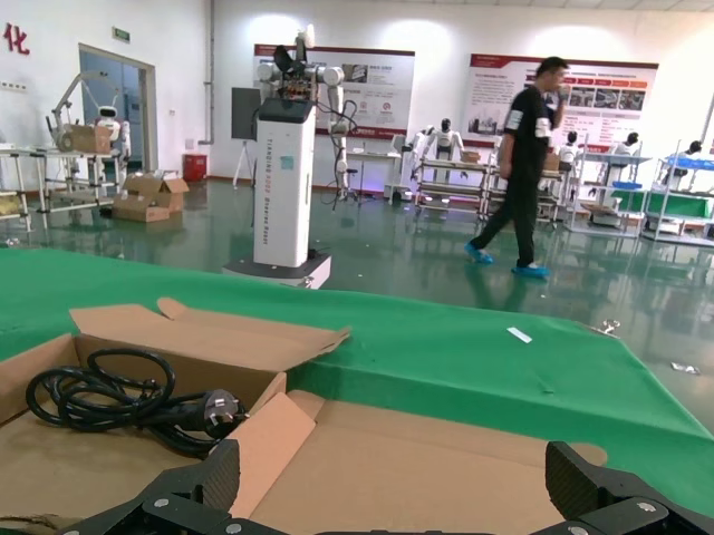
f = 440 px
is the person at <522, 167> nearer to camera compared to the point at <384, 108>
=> yes
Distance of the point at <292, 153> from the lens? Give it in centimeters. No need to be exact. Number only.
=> 241
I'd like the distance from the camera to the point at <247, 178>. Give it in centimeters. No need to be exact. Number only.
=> 687
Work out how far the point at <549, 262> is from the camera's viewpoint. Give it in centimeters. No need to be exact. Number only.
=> 412
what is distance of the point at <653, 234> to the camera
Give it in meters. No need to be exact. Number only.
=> 5.37
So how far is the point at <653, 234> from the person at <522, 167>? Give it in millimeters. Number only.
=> 3269
